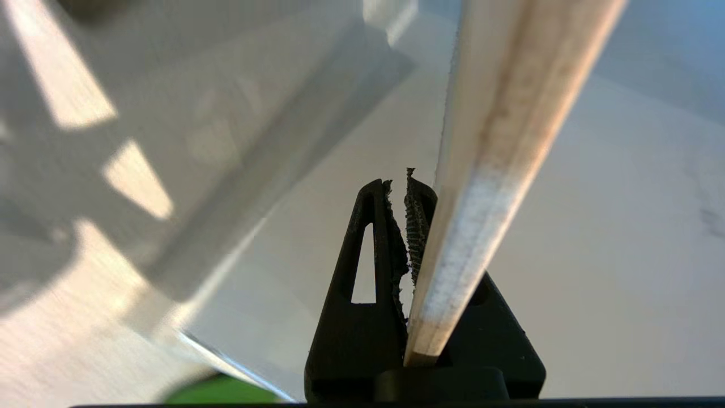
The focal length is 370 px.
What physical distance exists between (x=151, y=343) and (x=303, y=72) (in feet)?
1.001

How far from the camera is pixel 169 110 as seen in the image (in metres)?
0.272

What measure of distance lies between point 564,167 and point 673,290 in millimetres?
124

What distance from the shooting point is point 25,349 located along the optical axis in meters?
0.237

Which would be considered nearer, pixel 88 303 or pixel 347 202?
pixel 88 303

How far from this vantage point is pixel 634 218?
0.962 ft

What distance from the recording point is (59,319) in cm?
25.0

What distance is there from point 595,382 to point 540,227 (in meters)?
0.117

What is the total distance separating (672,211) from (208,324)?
38.5cm

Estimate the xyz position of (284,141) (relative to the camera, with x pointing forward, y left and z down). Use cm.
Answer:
(37.5, 8.0, -6.7)

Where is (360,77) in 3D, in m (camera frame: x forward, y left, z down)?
(0.427, 0.002, -0.151)

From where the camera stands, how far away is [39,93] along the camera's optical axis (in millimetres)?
200

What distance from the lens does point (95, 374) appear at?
290mm

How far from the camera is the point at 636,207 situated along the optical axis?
0.978ft

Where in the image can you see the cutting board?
[498,142]

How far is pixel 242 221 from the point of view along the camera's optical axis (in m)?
0.332

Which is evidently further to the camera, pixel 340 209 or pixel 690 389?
pixel 340 209
